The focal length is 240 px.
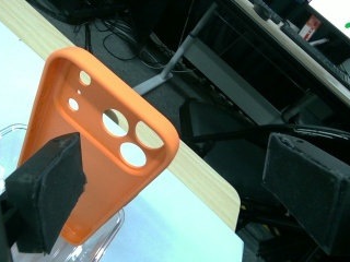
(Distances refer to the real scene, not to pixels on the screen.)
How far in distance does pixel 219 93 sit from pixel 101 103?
1.963 m

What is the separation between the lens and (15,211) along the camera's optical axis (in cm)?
5.7

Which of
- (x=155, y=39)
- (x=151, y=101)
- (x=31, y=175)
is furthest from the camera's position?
(x=155, y=39)

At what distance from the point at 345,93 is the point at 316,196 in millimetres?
1117

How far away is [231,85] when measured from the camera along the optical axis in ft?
5.117

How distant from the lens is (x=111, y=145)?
0.130 metres

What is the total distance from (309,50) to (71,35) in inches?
50.95

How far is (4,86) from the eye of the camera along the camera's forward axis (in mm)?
244

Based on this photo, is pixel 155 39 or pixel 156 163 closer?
pixel 156 163

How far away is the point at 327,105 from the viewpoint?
2.877 ft

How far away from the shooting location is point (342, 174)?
69 mm

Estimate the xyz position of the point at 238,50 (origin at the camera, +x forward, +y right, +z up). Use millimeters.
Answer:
(1582, 410, 521)

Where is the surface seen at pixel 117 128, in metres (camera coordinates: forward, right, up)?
(0.304, -0.075, 0.003)

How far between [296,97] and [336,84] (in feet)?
2.168

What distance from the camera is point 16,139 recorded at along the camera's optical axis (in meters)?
0.155

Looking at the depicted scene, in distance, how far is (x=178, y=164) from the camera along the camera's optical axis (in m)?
0.359

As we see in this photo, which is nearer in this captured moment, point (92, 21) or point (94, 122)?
point (94, 122)

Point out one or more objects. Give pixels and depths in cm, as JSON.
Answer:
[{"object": "orange phone case", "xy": [90, 135], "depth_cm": 13.2}]
